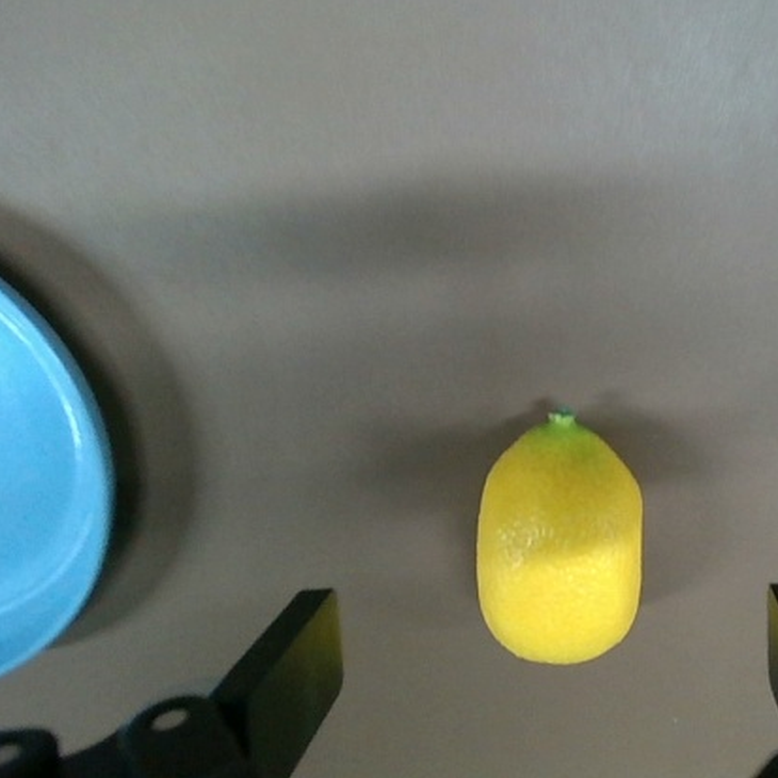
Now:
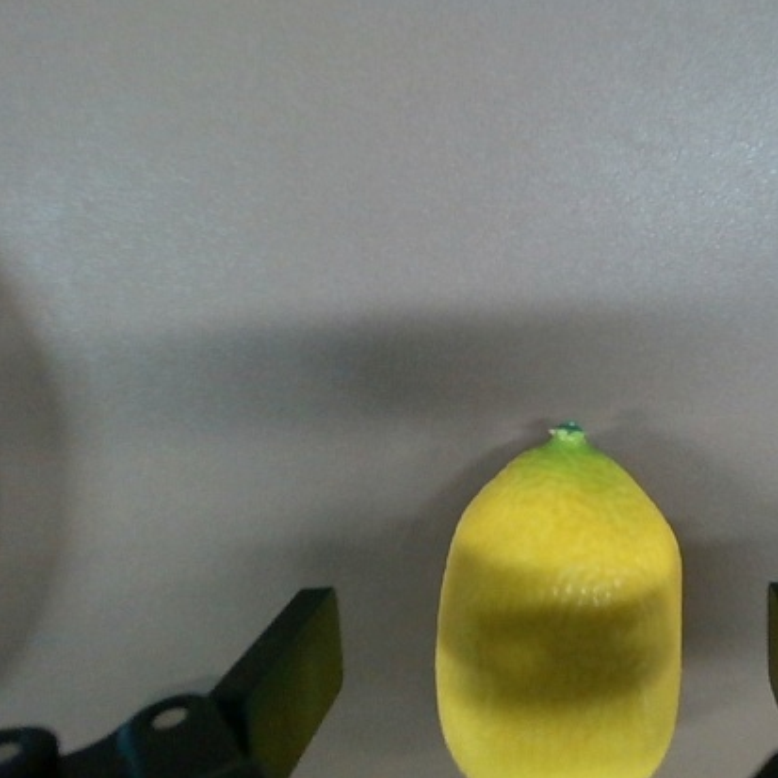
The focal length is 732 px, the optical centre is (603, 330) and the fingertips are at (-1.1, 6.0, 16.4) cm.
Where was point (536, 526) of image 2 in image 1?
[541, 486]
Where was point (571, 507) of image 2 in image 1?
[565, 472]
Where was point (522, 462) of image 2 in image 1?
[529, 439]
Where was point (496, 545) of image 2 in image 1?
[515, 500]
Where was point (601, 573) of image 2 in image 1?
[586, 519]
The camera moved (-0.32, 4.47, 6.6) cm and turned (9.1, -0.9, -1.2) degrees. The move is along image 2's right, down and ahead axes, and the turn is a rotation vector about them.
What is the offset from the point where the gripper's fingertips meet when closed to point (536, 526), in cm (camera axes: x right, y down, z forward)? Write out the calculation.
Match in image 1: (541, 486)
Lens distortion: small
With the camera's turn undone = (541, 486) rotated by (-9.1, 0.9, 1.2) degrees = (545, 611)
Parallax in y = 611 − 526 = 85 px
Pixels from centre = 611 − 330 = 281 px
Depth = (focal length × move down − pixels from centre × move ahead) / parallax = (732 × 4.47 − 281 × 6.6) / 85 = (3272.04 − 1854.6) / 85 = 1417.44 / 85 = 16.7 cm
Right of the camera = (x − centre x) × depth / focal length = (536 − 603) × 16.7 / 732 = -1.5 cm
Down from the camera = (y − centre y) × depth / focal length = (526 − 330) × 16.7 / 732 = 4.5 cm
From the fingertips = (right, down, depth) − fingertips = (-1.5, 4.5, 16.7) − (-1.1, 6.0, 16.4) = (-0.4, -1.5, 0.3) cm
Is that point where the fingertips would close? maybe
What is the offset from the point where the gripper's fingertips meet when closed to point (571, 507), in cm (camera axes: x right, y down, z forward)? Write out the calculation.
Match in image 1: (565, 472)
Lens distortion: small
With the camera's turn undone = (565, 472) rotated by (-9.1, 0.9, 1.2) degrees = (571, 597)
Parallax in y = 597 − 507 = 90 px
Pixels from centre = 597 − 330 = 267 px
Depth = (focal length × move down − pixels from centre × move ahead) / parallax = (732 × 4.47 − 267 × 6.6) / 90 = (3272.04 − 1762.2) / 90 = 1509.84 / 90 = 16.8 cm
Right of the camera = (x − centre x) × depth / focal length = (571 − 603) × 16.8 / 732 = -0.7 cm
Down from the camera = (y − centre y) × depth / focal length = (507 − 330) × 16.8 / 732 = 4.1 cm
From the fingertips = (right, down, depth) − fingertips = (-0.7, 4.1, 16.8) − (-1.1, 6.0, 16.4) = (0.4, -1.9, 0.4) cm
Is that point where the fingertips would close? no
